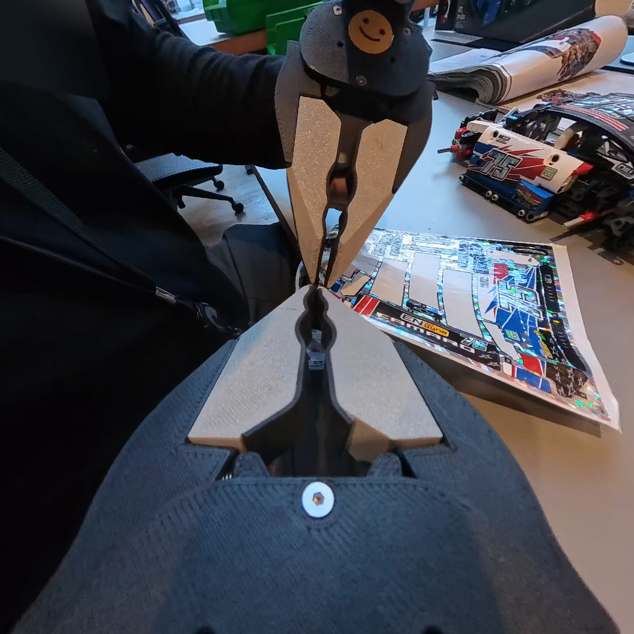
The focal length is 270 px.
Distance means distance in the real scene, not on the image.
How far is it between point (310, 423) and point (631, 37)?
892mm

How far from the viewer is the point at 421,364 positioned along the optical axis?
8.7cm

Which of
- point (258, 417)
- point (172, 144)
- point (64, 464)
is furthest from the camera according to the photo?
point (172, 144)

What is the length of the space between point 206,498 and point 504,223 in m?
0.304

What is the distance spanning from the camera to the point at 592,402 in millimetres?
139

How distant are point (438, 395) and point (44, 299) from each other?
18.5 cm

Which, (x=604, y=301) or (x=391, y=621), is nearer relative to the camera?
(x=391, y=621)

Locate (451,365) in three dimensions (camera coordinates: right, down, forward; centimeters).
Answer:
(8.9, 3.2, 17.5)

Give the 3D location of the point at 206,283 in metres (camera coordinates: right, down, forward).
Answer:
(-0.105, -0.032, 0.252)

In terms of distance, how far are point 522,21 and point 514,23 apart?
0.021 m

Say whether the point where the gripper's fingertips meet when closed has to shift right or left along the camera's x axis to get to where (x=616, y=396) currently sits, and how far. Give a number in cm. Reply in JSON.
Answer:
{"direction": "right", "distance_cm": 17.0}

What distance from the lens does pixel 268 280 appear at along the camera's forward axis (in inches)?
14.54

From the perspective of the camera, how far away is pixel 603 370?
159mm

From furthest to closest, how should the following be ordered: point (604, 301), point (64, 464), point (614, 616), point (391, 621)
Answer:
point (604, 301) > point (64, 464) > point (614, 616) > point (391, 621)

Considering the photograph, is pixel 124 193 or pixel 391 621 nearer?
pixel 391 621

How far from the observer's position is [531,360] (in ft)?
0.511

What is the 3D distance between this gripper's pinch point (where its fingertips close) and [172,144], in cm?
29.0

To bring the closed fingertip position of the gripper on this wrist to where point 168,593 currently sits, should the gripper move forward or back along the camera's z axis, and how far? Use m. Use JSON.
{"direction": "back", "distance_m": 0.114}

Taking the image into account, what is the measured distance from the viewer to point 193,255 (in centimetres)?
26.2

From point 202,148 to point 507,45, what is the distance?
72.4 centimetres

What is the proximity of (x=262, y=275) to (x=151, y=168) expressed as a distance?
0.246 m

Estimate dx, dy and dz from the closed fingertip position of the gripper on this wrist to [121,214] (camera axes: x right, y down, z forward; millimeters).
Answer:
(-149, -64, 51)

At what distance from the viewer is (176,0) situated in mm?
2980

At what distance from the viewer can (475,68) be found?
398 mm

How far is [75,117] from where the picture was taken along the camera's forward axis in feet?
0.554

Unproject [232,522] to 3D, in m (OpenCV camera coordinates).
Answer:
(-0.015, 0.036, 0.047)

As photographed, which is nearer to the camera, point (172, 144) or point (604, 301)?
point (604, 301)
